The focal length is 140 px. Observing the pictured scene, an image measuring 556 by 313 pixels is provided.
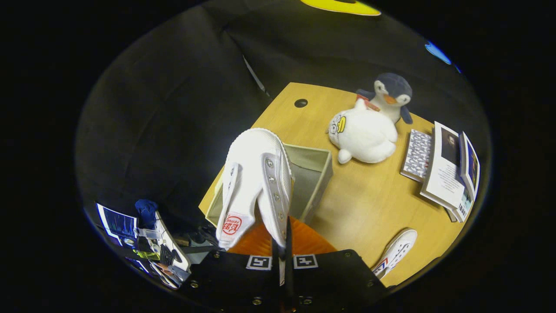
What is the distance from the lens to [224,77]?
0.660 metres

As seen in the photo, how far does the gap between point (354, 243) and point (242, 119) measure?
3.250 ft

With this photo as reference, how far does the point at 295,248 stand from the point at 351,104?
55.3 centimetres

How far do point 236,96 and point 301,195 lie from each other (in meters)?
0.803

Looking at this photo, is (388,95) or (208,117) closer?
(388,95)

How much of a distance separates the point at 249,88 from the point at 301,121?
593mm

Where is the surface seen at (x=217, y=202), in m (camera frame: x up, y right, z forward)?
(-0.104, -0.142, 0.284)

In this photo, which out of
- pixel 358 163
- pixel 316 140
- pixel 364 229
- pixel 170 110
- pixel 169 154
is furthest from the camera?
pixel 169 154

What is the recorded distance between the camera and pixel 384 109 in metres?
0.278

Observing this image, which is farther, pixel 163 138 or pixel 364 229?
pixel 163 138

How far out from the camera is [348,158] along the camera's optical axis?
0.337 m

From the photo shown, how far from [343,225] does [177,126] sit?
0.898m

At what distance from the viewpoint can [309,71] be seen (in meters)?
0.538

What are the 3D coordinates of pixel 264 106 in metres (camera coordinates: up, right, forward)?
(0.489, -0.129, 1.007)

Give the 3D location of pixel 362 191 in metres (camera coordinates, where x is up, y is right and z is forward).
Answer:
(-0.090, 0.216, 0.333)

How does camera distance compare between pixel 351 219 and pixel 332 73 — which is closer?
pixel 351 219

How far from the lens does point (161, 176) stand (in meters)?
0.635

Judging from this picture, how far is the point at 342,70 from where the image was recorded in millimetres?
421

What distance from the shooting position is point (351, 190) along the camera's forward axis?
0.346 meters

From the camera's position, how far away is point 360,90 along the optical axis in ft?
1.076

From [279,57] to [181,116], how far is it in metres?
0.628

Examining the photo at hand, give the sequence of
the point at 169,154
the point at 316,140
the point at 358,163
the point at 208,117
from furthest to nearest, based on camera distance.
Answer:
the point at 208,117
the point at 169,154
the point at 316,140
the point at 358,163

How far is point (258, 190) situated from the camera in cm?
11.5
